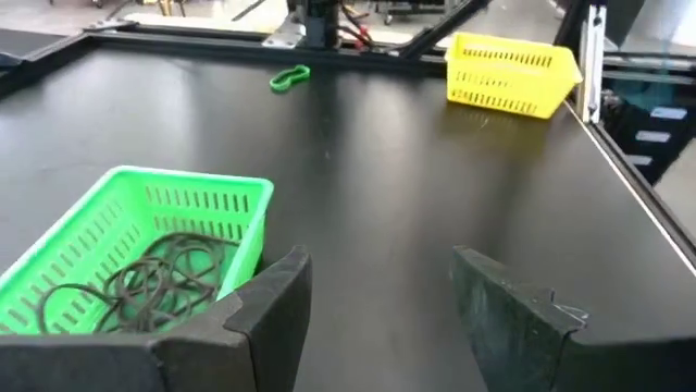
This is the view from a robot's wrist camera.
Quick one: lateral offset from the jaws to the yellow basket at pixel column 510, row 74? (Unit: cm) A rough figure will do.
18 centimeters to the right
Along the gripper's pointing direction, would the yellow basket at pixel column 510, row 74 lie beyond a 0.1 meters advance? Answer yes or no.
Yes
